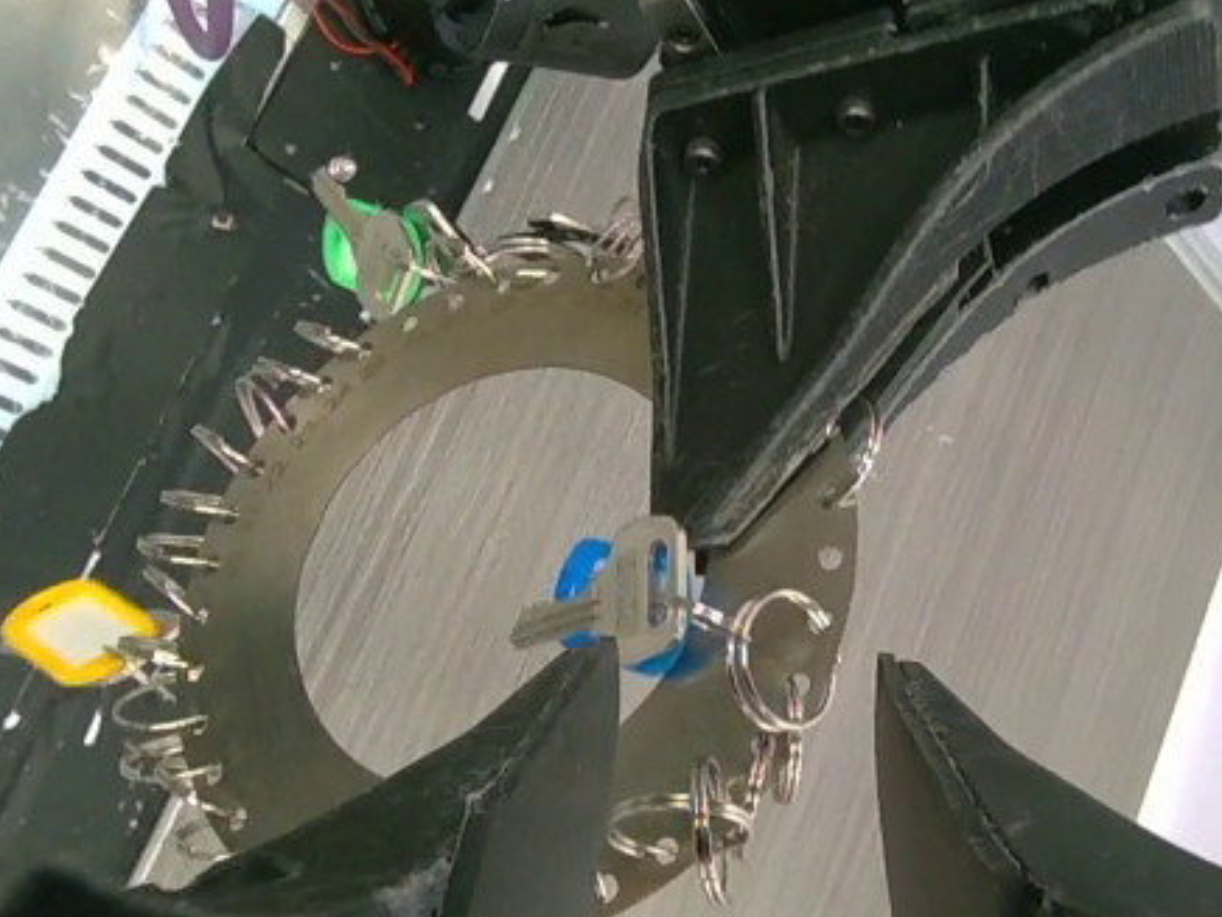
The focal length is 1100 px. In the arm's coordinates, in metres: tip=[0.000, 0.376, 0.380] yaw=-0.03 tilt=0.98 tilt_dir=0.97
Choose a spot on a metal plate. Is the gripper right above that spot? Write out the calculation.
Metal plate: at (287, 772)
Spot straight below the gripper: (177, 507)
Offset right in the image ≈ -0.031 m (as if seen from straight overhead; perspective puts the point's pixel right of the landing spot)
Offset up in the image ≈ -0.035 m
Image right, in the arm's axes = (cos(yaw), sin(yaw)) = (cos(-0.03), sin(-0.03)) = (1.000, -0.030)
Image up, in the arm's axes = (-sin(yaw), cos(yaw)) = (0.030, 1.000)
Move = offset right * image right + offset up * image up = -0.031 * (1.000, -0.030) + (-0.035) * (0.030, 1.000) = (-0.032, -0.034) m
New position = tip + move = (0.000, 0.376) + (-0.032, -0.034) = (-0.032, 0.342) m
Distance to move = sqrt((-0.032)^2 + (-0.034)^2) = 0.047 m
Lined up (within 0.02 m)? 0.047 >= 0.02, so no
